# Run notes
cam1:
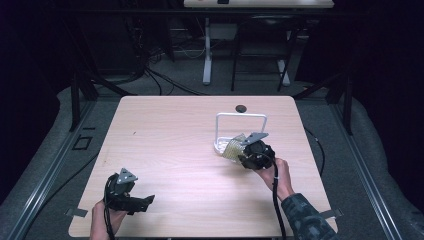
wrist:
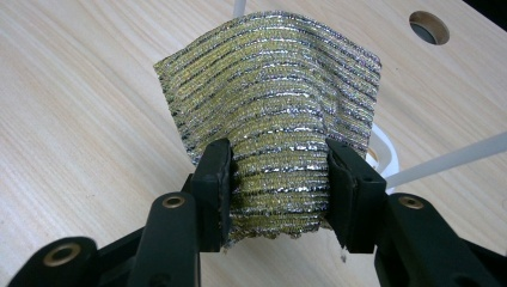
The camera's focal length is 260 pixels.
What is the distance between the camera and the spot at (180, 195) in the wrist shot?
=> 7.4 cm
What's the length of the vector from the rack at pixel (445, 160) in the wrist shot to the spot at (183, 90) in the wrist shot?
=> 13.3 cm
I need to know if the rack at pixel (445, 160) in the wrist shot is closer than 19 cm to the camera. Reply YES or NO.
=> YES
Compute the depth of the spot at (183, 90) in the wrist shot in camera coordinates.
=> 11.2 cm
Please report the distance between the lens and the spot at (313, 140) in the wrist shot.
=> 9.0 cm
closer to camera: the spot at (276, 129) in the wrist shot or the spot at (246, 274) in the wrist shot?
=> the spot at (276, 129) in the wrist shot
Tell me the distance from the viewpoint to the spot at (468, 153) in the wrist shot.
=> 12.0 cm
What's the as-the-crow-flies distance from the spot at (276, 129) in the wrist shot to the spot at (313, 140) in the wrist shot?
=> 1.3 cm
